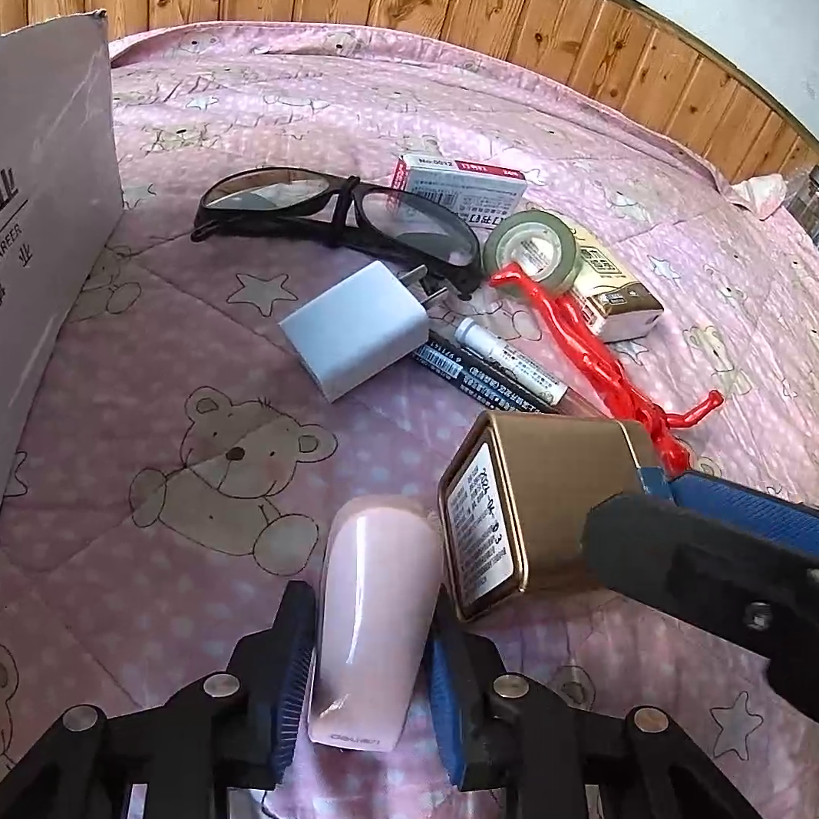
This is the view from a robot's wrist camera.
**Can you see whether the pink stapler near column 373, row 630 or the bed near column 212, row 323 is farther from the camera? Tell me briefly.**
The bed.

